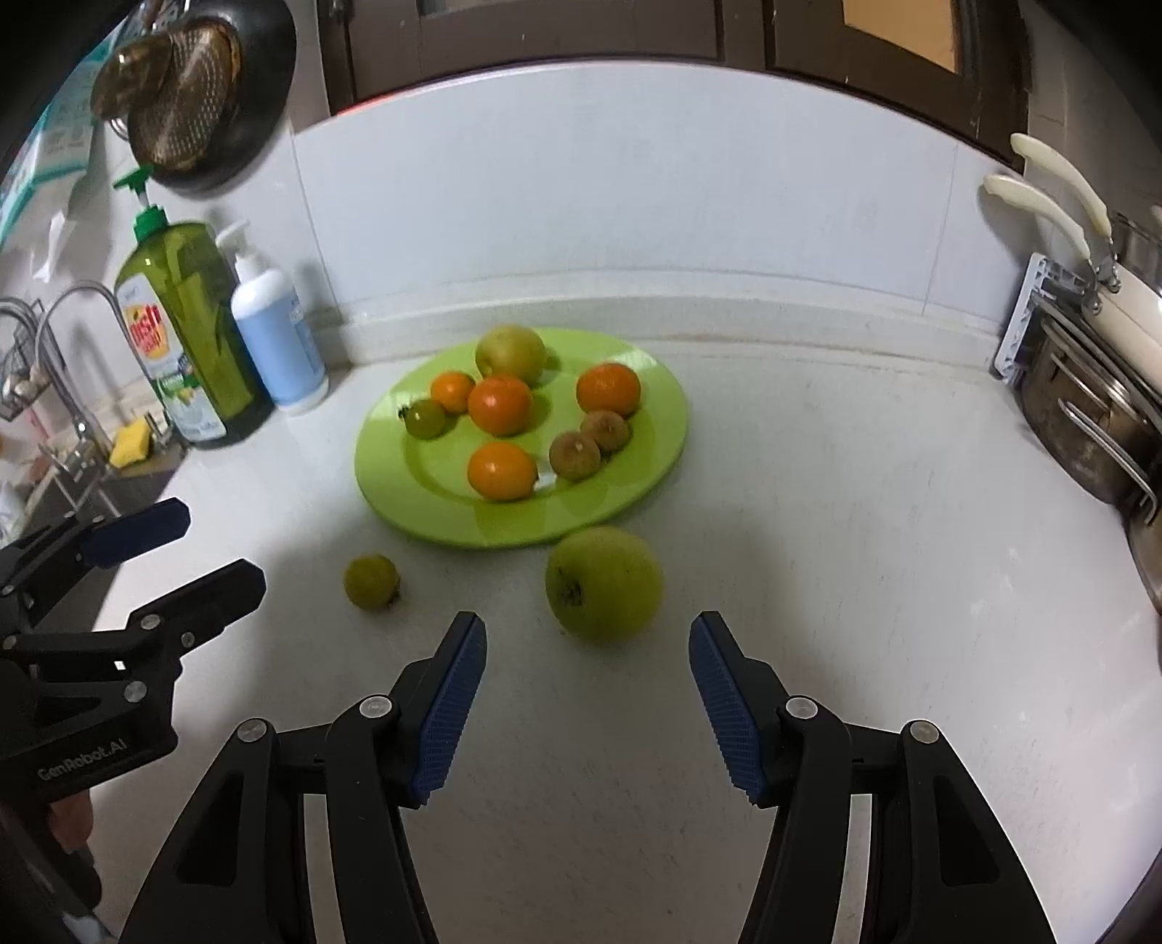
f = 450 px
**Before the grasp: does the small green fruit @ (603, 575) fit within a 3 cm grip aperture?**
no

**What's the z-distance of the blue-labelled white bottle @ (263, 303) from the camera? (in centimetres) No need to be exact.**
26

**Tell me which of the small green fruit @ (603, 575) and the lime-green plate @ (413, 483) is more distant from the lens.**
lime-green plate

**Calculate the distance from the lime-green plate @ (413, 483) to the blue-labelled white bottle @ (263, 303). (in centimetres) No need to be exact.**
21

